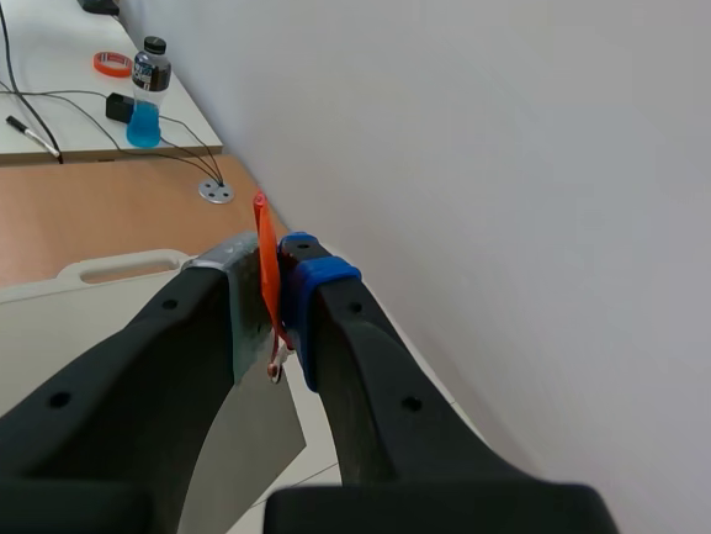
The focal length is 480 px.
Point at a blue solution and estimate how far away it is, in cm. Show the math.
Location: (146, 125)
Opposite edges: (144, 102), (144, 147)
Span in the image = 147 - 102 = 45 px
Physical span: about 8.9 cm
Distance = focal length * physical span / span in the image = 480 * 8.9 / 45 = 94.9 cm
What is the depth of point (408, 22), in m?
0.671
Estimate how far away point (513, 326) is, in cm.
62.5
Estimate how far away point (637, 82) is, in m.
0.473
